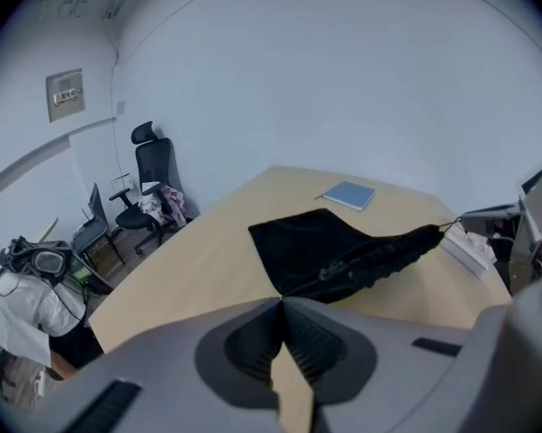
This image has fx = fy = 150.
Could you estimate how far pixel (383, 146) is from the camera?
(1) 0.591 meters
(2) 0.298 meters
(3) 0.151 meters
(4) 1.170 meters
1

What distance separates pixel (199, 192) from the camera?
(1) 1.317 meters
(2) 2.267 meters
1

Estimate depth: pixel (192, 218).
(1) 1.600 meters
(2) 2.910 meters
1

How far is pixel (270, 143) from where the picture was taken?
(1) 0.836 meters
(2) 2.381 meters
(3) 1.410 meters
1

Which has more distance from the camera: pixel (382, 138) or pixel (246, 218)?
(1) pixel (246, 218)
(2) pixel (382, 138)
2

